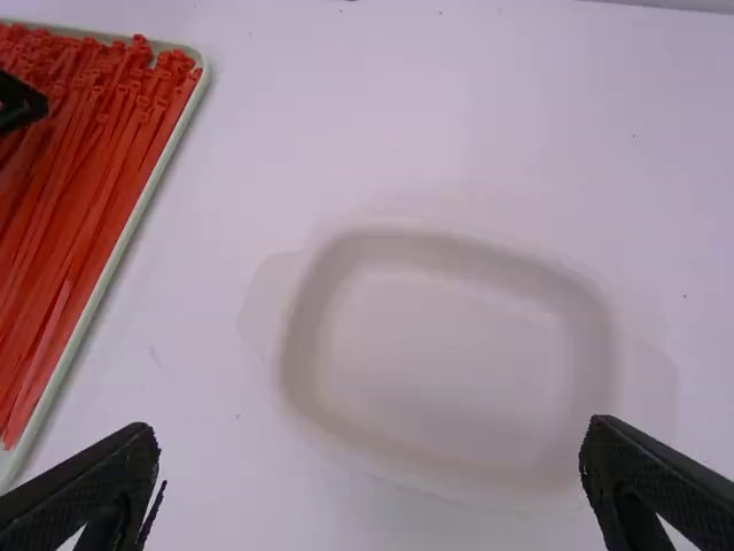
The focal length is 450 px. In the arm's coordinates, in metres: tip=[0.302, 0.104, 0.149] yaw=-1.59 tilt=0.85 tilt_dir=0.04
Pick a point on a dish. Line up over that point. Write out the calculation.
Dish: at (447, 346)
Where the gripper would land: (394, 458)
Offset right in the image: about 0.035 m
Offset up in the image: about 0.066 m
Image right, in the arm's axes = (cos(yaw), sin(yaw)) = (cos(-1.59), sin(-1.59)) = (-0.019, -1.000)
Image up, in the arm's axes = (-sin(yaw), cos(yaw)) = (1.000, -0.019)
Move = offset right * image right + offset up * image up = 0.035 * (-0.019, -1.000) + 0.066 * (1.000, -0.019) = (0.065, -0.036) m
Target = tip + move = (0.302, 0.104) + (0.065, -0.036) = (0.367, 0.068) m
Length of the move = sqrt(0.065^2 + (-0.036)^2) = 0.074 m
Lined up to begin with (within 0.02 m)? 0.074 >= 0.02, so no
